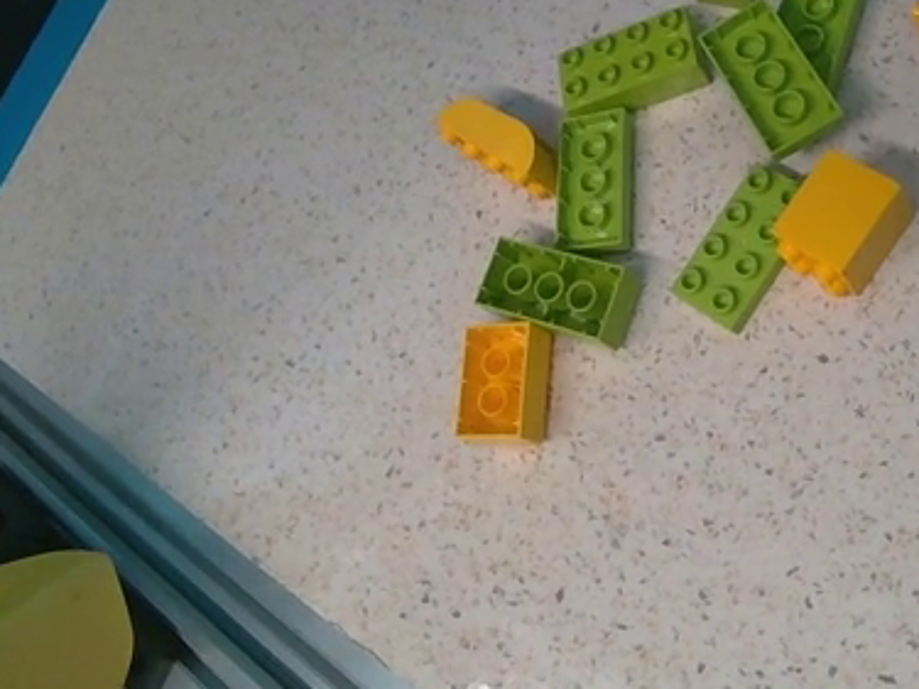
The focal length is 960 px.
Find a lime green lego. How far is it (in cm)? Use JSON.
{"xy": [596, 140], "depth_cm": 42.8}
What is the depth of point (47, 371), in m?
0.558
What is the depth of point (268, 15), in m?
0.576
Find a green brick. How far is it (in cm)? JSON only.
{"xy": [733, 268], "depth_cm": 37.3}
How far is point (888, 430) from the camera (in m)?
0.341
